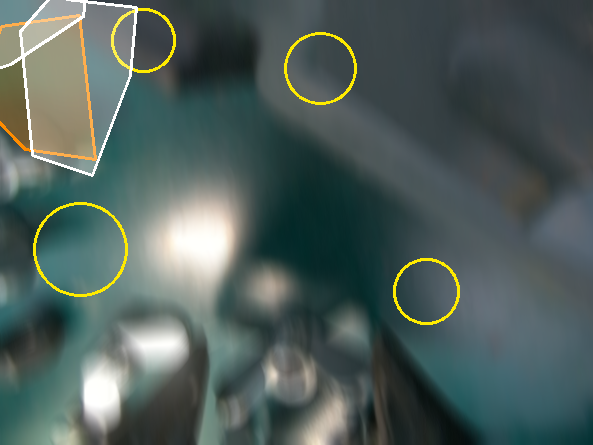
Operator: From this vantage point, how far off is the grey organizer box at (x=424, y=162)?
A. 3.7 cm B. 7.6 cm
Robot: B
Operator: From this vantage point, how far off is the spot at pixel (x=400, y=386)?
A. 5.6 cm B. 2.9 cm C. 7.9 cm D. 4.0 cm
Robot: C
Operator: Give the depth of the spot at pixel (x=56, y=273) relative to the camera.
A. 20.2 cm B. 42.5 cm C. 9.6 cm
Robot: C
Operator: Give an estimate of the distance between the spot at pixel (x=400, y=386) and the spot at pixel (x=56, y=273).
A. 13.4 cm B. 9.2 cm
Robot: A
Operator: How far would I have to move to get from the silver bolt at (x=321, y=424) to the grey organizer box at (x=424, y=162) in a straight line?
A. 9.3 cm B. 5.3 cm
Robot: A
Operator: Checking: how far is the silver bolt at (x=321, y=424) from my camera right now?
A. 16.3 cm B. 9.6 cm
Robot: B
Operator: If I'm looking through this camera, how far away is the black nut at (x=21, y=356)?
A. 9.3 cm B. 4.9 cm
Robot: A
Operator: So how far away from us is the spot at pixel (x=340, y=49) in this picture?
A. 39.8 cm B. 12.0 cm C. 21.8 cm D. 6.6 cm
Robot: D
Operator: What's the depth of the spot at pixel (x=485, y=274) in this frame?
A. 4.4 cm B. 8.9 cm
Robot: B
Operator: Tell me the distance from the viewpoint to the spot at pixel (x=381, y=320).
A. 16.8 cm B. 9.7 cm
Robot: B
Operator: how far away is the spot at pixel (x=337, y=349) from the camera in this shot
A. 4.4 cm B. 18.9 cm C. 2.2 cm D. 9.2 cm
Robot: D
